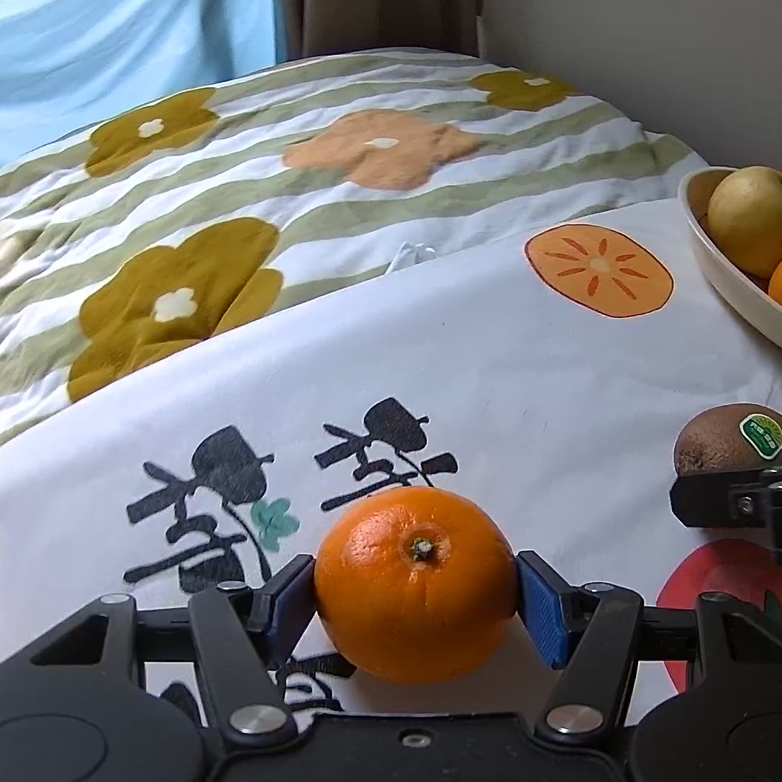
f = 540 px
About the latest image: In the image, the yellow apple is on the right.
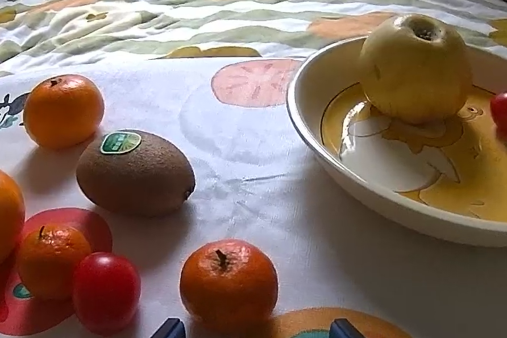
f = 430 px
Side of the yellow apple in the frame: right.
